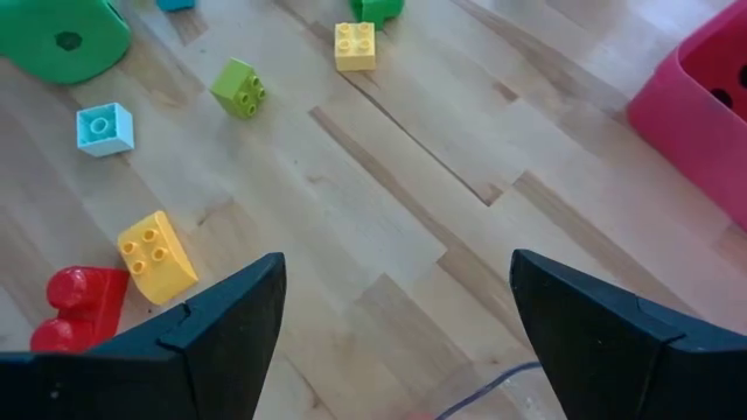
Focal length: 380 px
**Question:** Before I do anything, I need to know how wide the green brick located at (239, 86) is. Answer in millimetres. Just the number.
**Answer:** 37

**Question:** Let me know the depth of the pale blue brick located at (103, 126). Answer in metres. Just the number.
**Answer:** 0.296

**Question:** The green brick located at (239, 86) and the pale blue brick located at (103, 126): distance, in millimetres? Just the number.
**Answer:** 116

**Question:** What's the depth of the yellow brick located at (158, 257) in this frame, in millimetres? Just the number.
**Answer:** 261

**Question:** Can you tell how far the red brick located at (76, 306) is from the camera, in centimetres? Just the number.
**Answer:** 24.2

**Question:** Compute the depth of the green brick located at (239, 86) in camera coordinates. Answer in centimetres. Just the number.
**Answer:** 28.3

